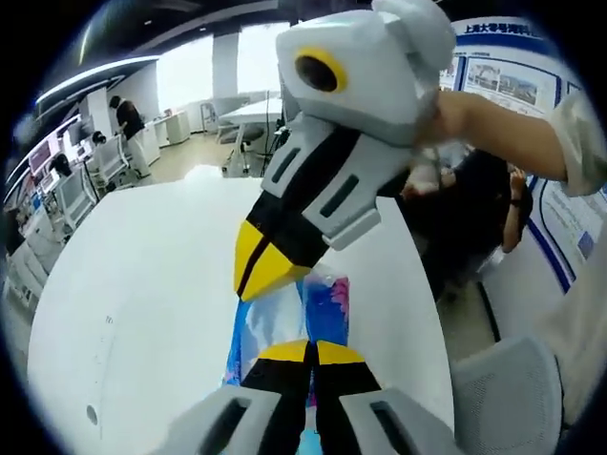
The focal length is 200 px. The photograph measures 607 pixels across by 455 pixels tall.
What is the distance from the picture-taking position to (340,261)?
13.56 inches

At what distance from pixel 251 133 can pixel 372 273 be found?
198.4 centimetres

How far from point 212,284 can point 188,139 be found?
4409 mm

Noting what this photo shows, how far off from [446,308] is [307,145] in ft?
4.99

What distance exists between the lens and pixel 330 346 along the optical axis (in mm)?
93

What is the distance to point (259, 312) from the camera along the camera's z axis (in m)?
0.13

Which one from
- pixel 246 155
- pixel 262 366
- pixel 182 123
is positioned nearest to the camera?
pixel 262 366

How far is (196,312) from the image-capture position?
0.850 ft

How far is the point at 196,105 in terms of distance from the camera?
10.450ft

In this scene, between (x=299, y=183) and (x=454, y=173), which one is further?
(x=454, y=173)

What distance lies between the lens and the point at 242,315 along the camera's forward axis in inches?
5.03

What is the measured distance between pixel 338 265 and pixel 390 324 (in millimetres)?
134

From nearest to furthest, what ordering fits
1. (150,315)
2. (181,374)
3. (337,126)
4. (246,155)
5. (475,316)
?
(337,126) < (181,374) < (150,315) < (475,316) < (246,155)

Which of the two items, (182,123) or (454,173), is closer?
(454,173)

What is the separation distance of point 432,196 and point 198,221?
100.6cm

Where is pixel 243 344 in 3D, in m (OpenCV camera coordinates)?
(-0.043, 0.082, 0.120)

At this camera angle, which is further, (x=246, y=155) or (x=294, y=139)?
(x=246, y=155)

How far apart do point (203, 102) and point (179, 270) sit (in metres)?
4.32

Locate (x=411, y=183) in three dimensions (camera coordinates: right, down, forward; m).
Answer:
(0.551, -0.238, 0.913)

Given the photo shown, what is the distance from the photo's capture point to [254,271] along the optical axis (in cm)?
11.4

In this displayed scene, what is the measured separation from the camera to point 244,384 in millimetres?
53

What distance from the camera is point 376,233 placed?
407 mm

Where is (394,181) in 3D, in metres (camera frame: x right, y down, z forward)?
(0.045, -0.024, 0.091)
